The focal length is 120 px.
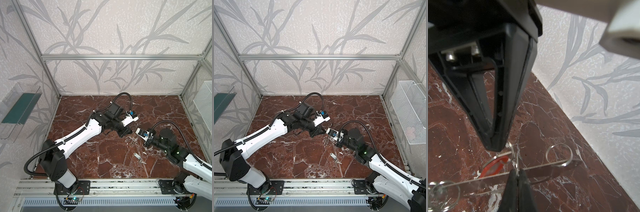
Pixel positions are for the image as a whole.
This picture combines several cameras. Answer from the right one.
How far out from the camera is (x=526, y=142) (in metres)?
0.373

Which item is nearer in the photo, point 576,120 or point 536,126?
point 536,126

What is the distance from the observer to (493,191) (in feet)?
0.800

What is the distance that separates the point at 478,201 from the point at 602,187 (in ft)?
1.347

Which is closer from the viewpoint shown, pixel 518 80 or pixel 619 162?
pixel 518 80

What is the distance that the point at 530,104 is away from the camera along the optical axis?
50.7cm

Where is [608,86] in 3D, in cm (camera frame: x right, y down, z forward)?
(29.2, -7.4, 53.2)

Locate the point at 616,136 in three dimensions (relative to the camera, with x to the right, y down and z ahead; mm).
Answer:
(322, 114, 533)

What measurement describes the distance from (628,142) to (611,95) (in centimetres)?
17.5

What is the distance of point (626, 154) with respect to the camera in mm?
520

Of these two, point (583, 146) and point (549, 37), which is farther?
point (549, 37)

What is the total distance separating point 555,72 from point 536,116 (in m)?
0.298

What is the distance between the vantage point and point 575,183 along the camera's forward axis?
384 mm

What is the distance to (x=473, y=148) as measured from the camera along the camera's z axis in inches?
10.66

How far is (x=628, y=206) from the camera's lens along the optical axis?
456 millimetres

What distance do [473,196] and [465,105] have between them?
225 millimetres

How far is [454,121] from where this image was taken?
0.282 m
